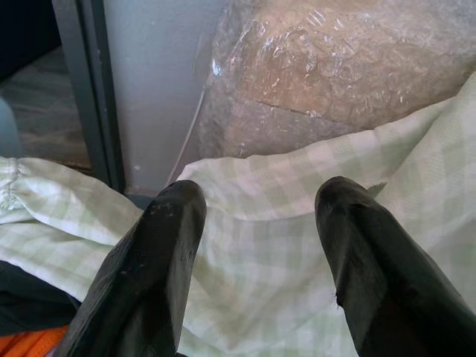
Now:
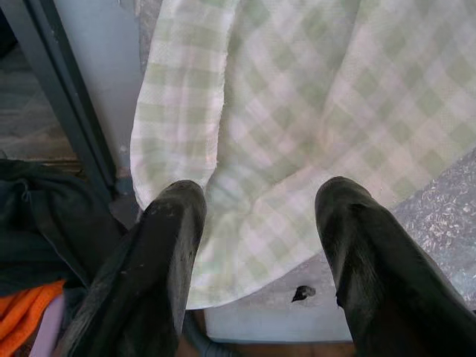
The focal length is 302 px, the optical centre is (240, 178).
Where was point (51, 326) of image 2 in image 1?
out of view
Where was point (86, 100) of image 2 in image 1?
[113, 116]
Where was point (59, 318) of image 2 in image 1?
out of view
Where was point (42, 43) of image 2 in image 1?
[86, 59]
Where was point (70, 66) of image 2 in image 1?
[106, 83]
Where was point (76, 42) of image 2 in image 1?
[117, 62]
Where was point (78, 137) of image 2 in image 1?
[96, 150]
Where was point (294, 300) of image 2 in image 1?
out of view
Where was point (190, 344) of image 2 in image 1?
out of view
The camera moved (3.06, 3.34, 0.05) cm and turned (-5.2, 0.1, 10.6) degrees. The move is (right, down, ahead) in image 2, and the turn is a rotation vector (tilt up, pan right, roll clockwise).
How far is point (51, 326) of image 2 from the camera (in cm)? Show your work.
Match in image 1: out of view, so can't triangulate
Depth by eye ≈ 22.4 cm
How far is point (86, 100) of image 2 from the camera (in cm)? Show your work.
Match in image 1: (113, 116)
Lens distortion: small
With the camera's turn undone = (113, 116) rotated by (5.2, -0.1, -10.6) degrees = (98, 112)
Shift in x = 98 - 86 = 12 px
Pixels from centre = 98 - 240 = -142 px
Depth = (focal length · move right - pixels from centre · move ahead) / shift = (302 · 3.06 - (-142) · 0.05) / 12 = (924.12 - (-7.1)) / 12 = 931.22 / 12 = 77.6 cm
